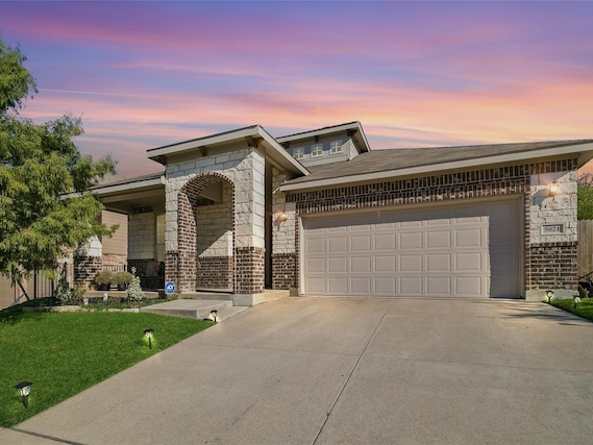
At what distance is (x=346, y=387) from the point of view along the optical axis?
4527 mm

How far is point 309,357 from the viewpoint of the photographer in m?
5.60

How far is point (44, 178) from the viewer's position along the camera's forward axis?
24.3ft

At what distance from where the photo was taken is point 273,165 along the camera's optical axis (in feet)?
38.2

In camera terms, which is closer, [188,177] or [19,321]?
[19,321]

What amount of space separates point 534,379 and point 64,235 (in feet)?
27.7

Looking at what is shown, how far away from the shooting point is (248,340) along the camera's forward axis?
6710 millimetres

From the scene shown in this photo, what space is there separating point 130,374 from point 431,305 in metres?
6.51

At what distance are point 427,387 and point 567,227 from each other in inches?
263

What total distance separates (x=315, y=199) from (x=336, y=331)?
525 cm

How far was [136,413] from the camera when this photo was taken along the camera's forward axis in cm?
417

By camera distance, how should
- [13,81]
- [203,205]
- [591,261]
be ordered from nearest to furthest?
[13,81]
[591,261]
[203,205]

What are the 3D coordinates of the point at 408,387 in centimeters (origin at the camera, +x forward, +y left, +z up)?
(444, -126, -186)

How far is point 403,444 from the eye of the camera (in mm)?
3331

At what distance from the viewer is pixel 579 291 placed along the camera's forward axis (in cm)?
938

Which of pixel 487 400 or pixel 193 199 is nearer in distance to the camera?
pixel 487 400

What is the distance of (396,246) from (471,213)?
2009mm

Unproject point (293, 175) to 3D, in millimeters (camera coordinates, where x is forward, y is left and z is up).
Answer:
(12502, 108, 1510)

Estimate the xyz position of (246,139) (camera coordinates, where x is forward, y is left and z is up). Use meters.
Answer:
(10.21, 1.32, 2.20)

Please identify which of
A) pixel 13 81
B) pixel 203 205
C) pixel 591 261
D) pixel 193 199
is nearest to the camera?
pixel 13 81

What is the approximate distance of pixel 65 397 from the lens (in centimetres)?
467

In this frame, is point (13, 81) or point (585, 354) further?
point (13, 81)

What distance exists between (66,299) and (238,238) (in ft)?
15.4
